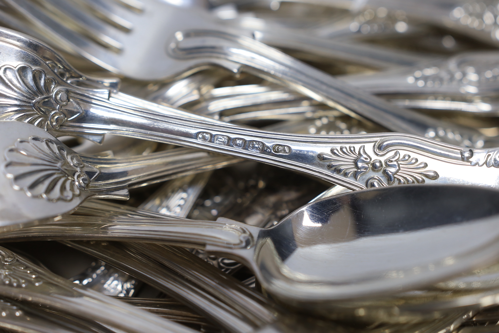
<question>What's the distance to the spot at (387,87) from the camera position?
Options: 20.7 centimeters | 8.1 centimeters | 5.1 centimeters | 12.9 centimeters</question>
<answer>12.9 centimeters</answer>
<question>What's the camera depth reading for the shell motif decoration at (47,170)?
Options: 8.7 centimeters | 15.4 centimeters</question>
<answer>8.7 centimeters</answer>
<question>Report the depth value at the spot at (111,246).
Options: 19.7 centimeters | 4.9 centimeters | 9.8 centimeters</question>
<answer>9.8 centimeters</answer>
<question>At what distance from the camera does the cutlery handle at (315,85) appear?
Options: 11.8 centimeters | 7.8 centimeters</question>
<answer>11.8 centimeters</answer>
<question>How far does the spot at (135,17) lie from the point of view of this shot?
Options: 7.8 centimeters | 2.8 centimeters | 13.1 centimeters | 4.6 centimeters</question>
<answer>13.1 centimeters</answer>
